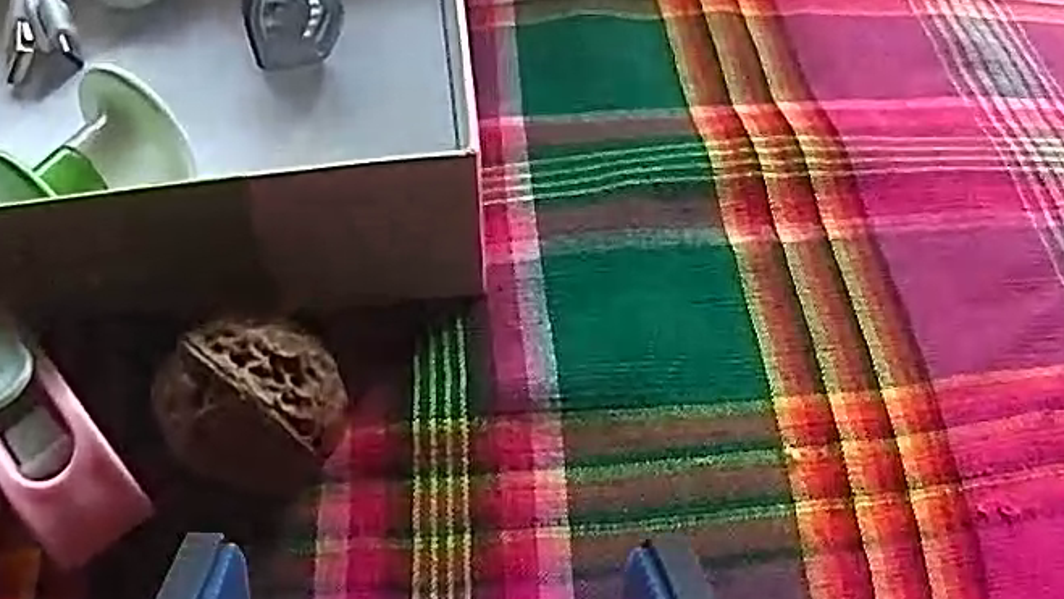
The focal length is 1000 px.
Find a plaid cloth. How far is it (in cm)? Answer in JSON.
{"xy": [1047, 375], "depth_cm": 15.9}
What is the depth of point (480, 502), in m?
0.155
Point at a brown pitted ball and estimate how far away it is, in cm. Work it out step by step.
Position in the image: (249, 397)
Edges: (157, 374), (342, 426)
Size in pixels = √((342 − 157)² + (426 − 374)²) = 192 px
True size ≈ 3.0 cm
Distance = focal length × true size ÷ size in pixels = 1000 × 3.0 ÷ 192 = 15.6 cm
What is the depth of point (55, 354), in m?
0.179
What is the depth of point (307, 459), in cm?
14.7
